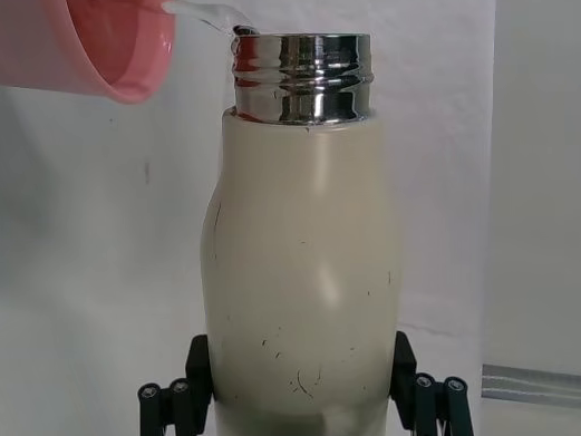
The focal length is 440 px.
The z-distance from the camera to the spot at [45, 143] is 20.8 centimeters.
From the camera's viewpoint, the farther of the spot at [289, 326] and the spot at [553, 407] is the spot at [553, 407].
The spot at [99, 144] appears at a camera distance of 25.2 centimeters.
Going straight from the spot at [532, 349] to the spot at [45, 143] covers 72.9 centimeters.
